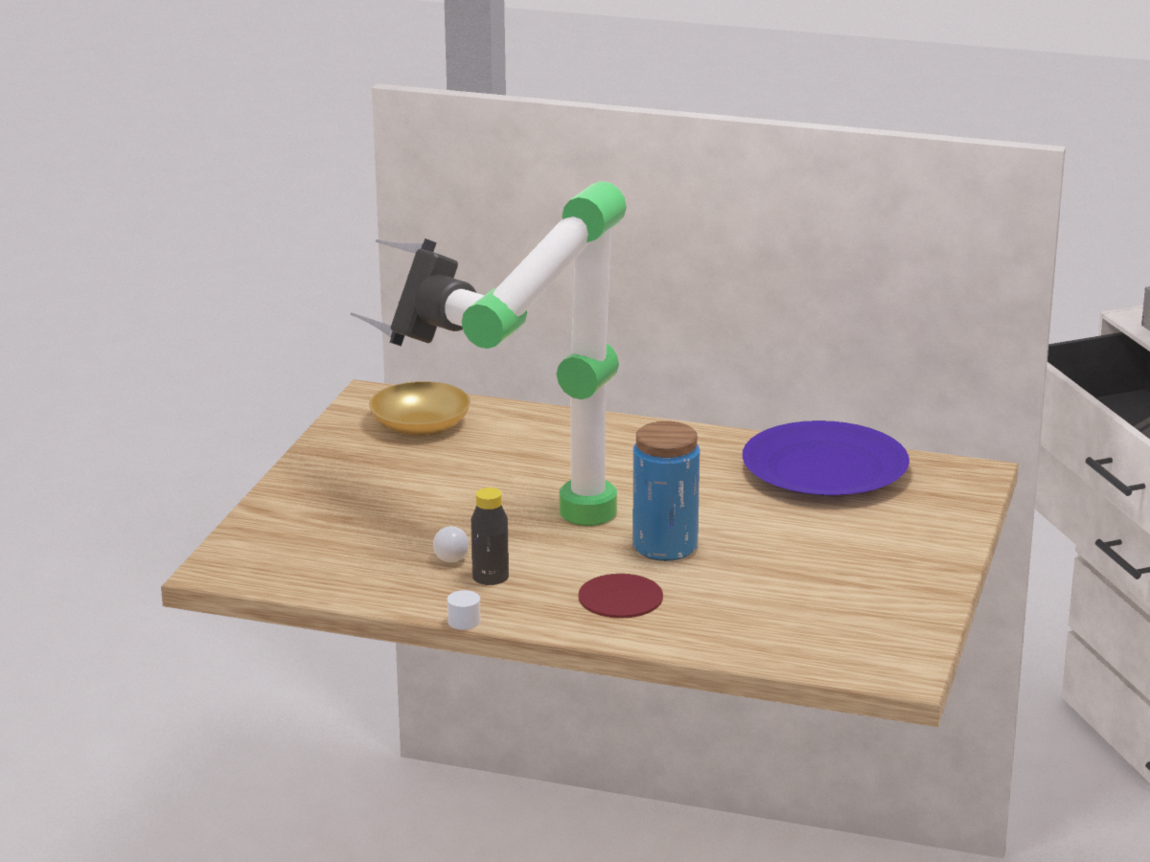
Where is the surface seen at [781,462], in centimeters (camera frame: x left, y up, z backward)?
(-26.5, -4.0, -316.6)

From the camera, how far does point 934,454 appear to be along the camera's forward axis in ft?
10.473

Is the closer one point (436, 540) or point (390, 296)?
point (436, 540)

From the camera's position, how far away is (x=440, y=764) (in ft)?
12.557

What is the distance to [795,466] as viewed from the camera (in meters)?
3.153

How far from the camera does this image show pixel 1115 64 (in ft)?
23.075

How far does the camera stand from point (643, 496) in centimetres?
290.7

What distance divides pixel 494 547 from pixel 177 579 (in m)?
0.378

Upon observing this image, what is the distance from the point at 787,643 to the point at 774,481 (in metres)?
0.370

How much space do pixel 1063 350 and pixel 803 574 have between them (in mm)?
942

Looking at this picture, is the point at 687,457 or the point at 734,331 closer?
the point at 687,457

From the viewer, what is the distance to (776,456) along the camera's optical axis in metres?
3.175

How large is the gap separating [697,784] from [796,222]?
92.1cm

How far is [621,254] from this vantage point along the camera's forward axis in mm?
3370

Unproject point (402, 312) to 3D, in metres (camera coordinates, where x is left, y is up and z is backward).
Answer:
(0.207, 0.141, -2.952)

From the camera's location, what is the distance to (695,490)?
2.913 metres

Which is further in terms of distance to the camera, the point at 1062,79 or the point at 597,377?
the point at 1062,79
